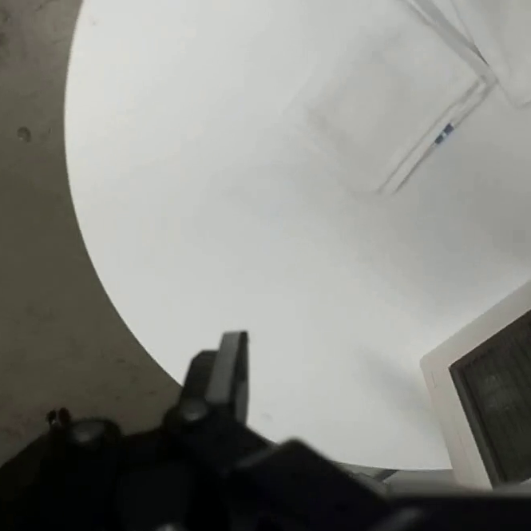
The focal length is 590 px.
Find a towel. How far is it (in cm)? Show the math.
Location: (386, 102)
Opposite edges: (326, 163), (443, 30)
Size in pixels = √((443 − 326)² + (163 − 30)²) = 177 px
Real size ≈ 18.3 cm
Depth = focal length × real size / size in pixels = 590 × 18.3 / 177 = 61.0 cm
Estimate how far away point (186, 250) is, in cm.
73.8
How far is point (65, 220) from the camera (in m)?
1.744
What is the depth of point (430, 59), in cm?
61.7
